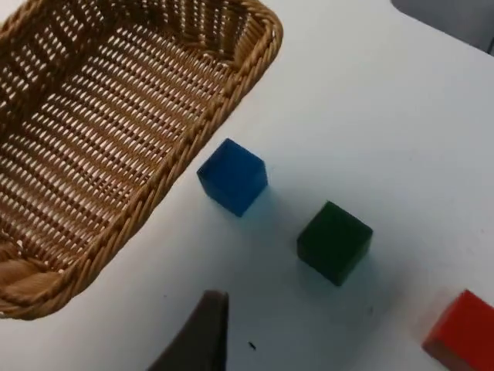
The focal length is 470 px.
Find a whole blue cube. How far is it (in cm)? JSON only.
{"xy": [233, 176], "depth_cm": 45.7}
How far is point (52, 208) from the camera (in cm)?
38.3
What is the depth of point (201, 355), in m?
0.09
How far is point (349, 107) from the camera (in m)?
0.54
